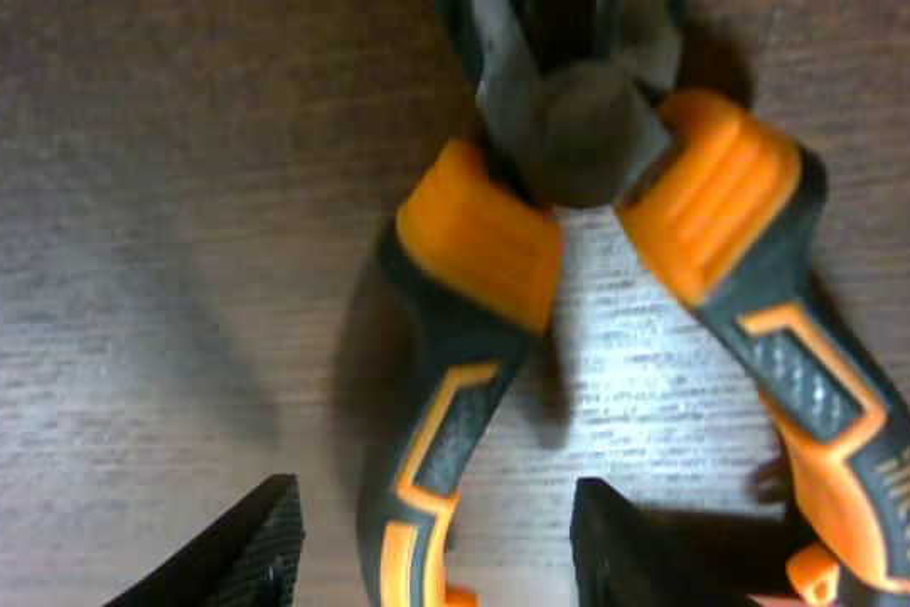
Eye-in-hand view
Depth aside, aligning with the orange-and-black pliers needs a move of 3.0 cm right and 5.6 cm up.
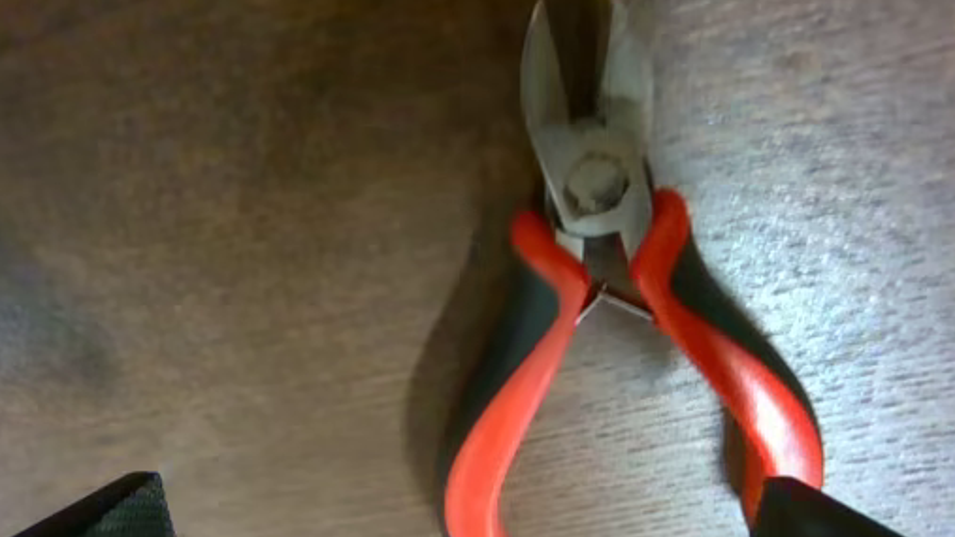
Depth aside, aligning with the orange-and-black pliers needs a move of 2.0 cm right and 4.7 cm up.
